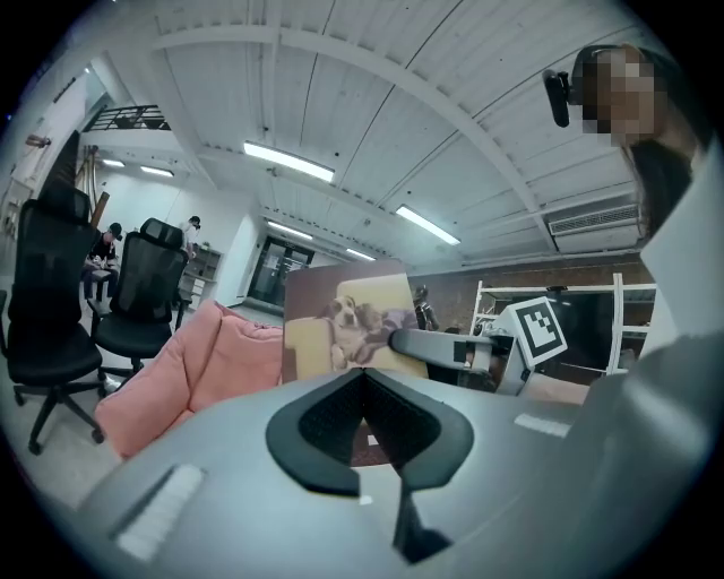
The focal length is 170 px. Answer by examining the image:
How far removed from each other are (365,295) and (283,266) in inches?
203.02

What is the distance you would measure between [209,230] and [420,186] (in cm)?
378.9

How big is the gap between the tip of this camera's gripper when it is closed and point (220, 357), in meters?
0.830

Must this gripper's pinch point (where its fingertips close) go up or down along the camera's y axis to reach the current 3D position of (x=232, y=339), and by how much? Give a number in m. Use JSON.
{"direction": "down", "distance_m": 0.181}

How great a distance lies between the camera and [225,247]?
2.727 metres

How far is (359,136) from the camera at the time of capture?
1.482 m

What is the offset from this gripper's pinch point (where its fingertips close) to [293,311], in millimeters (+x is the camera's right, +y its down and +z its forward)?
(-87, -25, 75)

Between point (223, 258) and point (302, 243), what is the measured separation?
2376 mm

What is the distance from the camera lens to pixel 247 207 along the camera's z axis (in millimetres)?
2892

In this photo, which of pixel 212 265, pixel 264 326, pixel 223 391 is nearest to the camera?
pixel 223 391

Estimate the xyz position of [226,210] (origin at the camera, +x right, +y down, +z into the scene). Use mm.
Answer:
(-2714, -1532, 2704)

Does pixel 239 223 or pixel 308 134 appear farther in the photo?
pixel 239 223

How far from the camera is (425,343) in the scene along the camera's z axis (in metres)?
0.155

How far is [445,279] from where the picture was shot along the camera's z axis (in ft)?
12.706

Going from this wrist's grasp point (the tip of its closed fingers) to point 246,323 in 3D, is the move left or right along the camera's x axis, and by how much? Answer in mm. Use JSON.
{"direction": "left", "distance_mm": 561}

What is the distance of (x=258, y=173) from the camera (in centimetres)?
237.1

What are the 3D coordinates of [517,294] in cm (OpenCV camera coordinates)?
(225.5, 10.9, 196.3)

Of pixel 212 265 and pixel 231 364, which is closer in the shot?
pixel 231 364

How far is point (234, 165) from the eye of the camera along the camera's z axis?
1.898 m

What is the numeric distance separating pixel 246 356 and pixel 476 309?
2.822m

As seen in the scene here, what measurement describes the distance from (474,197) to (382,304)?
251.4cm

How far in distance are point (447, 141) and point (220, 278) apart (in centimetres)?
403.7

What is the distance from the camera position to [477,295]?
2335 mm

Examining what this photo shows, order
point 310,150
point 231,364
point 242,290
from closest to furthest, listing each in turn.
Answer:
1. point 231,364
2. point 310,150
3. point 242,290

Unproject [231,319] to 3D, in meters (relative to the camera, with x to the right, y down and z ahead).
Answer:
(-0.617, 0.153, 0.679)

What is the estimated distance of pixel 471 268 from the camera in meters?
3.254

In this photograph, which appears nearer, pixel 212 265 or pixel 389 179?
pixel 389 179
